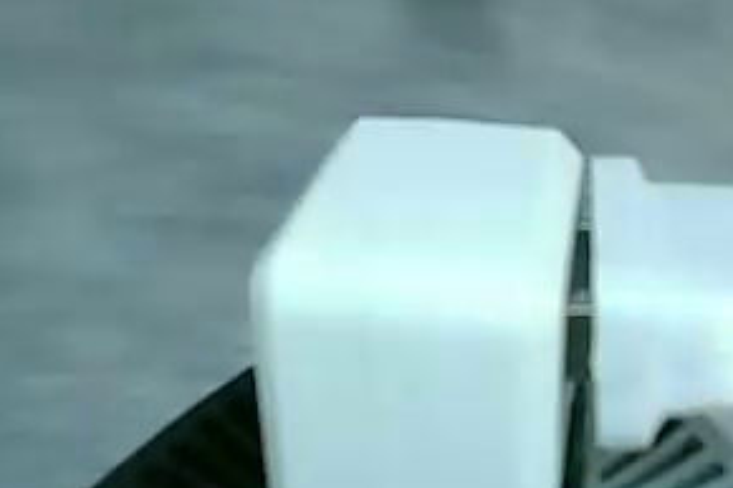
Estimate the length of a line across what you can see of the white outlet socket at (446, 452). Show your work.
Actual span ~ 2.4 cm
Edges: (265, 443), (562, 459)
Span in pixels = sqrt((562 - 265)**2 + (459 - 443)**2) = 297 px
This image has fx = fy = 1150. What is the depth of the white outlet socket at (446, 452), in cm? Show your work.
Depth = focal length * actual span / span in pixels = 1150 * 2.4 / 297 = 9.3 cm
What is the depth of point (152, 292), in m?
0.22
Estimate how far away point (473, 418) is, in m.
0.09
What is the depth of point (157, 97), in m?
0.21
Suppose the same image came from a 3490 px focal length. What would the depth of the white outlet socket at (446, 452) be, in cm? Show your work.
Depth = focal length * actual span / span in pixels = 3490 * 2.4 / 297 = 28.2 cm
